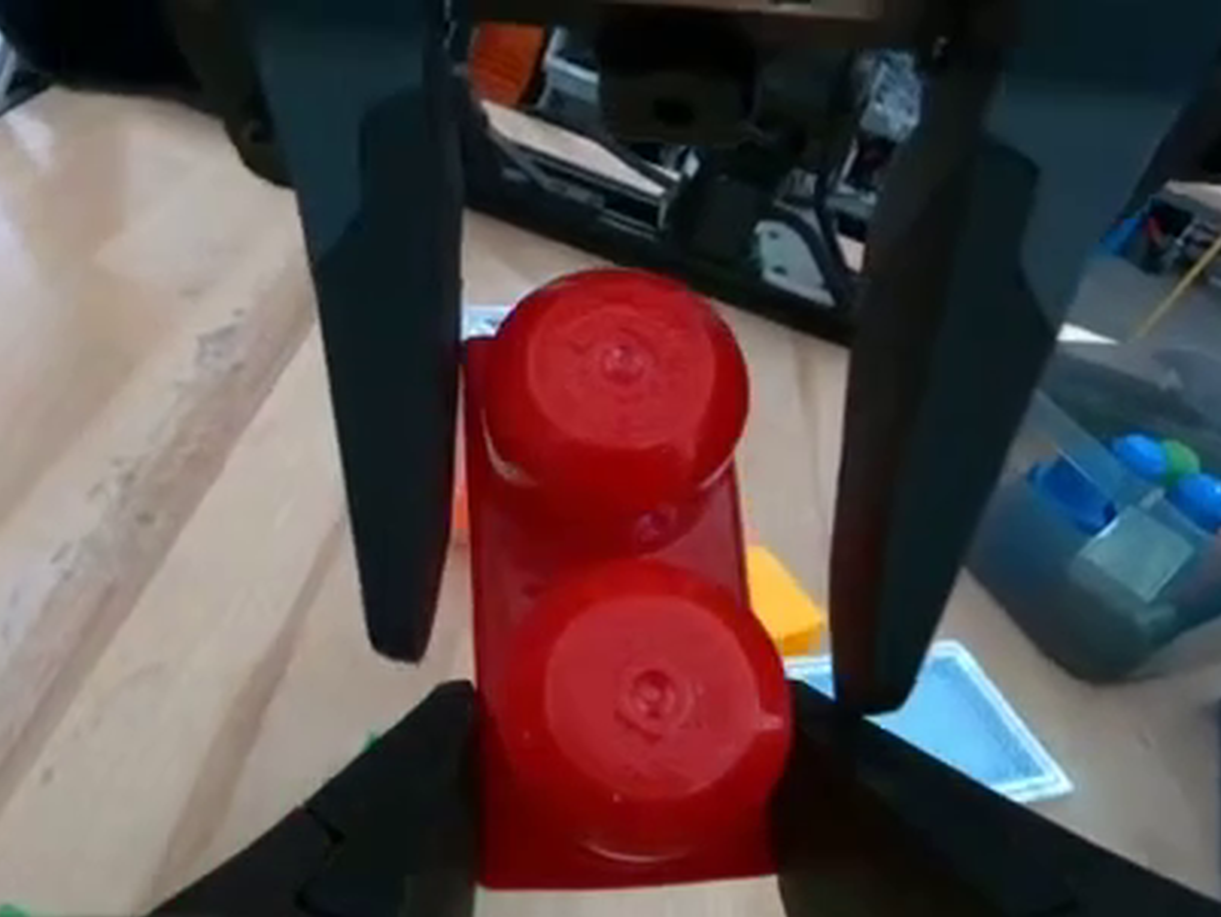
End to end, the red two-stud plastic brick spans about 60 millimeters.
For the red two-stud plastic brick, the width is 28 millimeters.
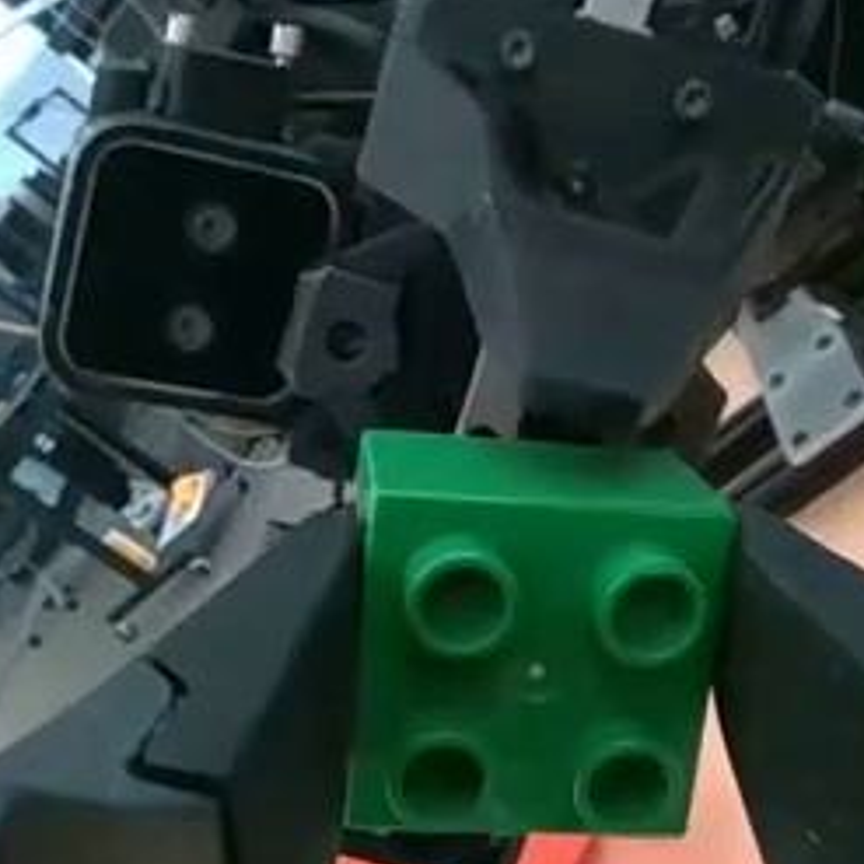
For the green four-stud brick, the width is 29 millimeters.
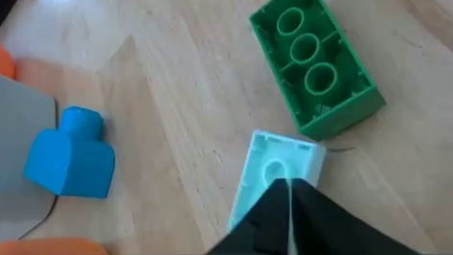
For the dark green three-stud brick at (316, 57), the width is 30 millimeters.
